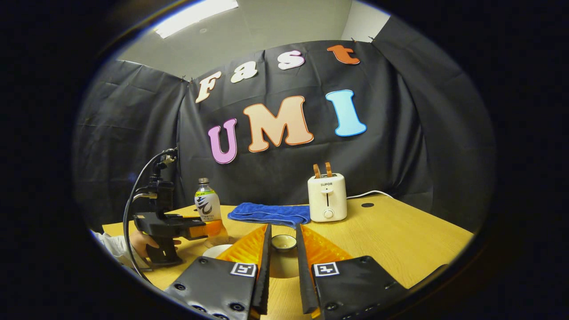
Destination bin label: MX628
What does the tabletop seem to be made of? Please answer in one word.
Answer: Wood
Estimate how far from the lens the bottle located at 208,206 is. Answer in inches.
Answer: That's 11.5 inches.
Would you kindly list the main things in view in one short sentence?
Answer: I can see a toaster, a bottle, a blue cloth, colourful letters, a black curtain, a table and gripper jaws.
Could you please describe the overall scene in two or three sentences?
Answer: A wooden table stands in front of black curtains decorated with colourful letters. On the table are a white toaster, a blue cloth and a bottle, with a gripper's orange and black jaws in the foreground. Another device stands at the left, with a hand near it.
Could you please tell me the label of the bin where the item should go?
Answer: Bin MX628
